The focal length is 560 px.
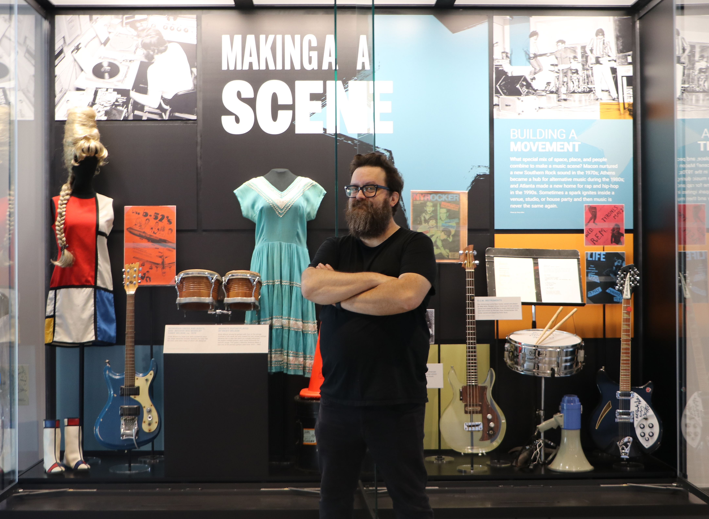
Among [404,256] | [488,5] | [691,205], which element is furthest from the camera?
[488,5]

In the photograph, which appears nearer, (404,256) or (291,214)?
(404,256)

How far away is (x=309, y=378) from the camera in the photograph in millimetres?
3866

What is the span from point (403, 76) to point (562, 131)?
1.19 meters

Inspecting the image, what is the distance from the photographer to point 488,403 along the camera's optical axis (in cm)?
359

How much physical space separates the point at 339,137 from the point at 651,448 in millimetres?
2838

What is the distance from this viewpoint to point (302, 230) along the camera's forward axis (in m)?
3.87

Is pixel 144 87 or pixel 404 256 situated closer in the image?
pixel 404 256

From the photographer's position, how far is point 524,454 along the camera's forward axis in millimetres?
3564

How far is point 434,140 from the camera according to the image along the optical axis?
3951 mm

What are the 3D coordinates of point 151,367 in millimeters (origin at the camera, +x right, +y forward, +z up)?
(-1325, 3654, -709)

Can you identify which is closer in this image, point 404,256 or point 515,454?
point 404,256

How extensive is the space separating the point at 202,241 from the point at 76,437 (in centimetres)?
151

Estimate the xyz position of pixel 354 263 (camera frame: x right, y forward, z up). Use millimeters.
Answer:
(0, 2190, -14)

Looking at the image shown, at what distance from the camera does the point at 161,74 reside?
396 cm

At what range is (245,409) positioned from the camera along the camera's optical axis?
3.42m

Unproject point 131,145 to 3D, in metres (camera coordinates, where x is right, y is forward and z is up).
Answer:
(-1.58, 3.96, 0.81)

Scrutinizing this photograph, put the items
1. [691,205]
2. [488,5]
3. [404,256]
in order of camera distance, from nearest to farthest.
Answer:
[404,256]
[691,205]
[488,5]

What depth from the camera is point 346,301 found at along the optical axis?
6.81ft

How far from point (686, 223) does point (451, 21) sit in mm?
2064

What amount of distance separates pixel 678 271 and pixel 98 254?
12.3 ft

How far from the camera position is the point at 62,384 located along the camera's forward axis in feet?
12.8

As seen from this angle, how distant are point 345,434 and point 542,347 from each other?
1.78 metres
